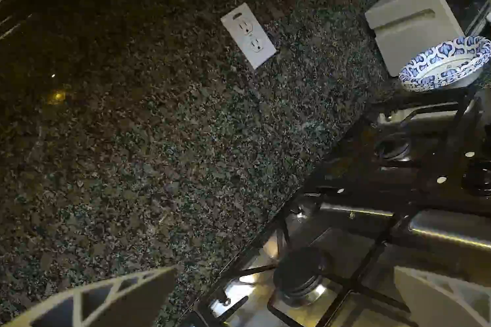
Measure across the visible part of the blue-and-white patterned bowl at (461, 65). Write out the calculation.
True span: about 17.6 cm
Opposite edges: (401, 69), (490, 57)
Span in pixels = sqrt((490 - 401)^2 + (69 - 57)^2) = 90 px
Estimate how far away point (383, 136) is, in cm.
61.2
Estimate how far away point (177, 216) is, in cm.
55.3
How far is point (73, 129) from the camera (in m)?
0.452
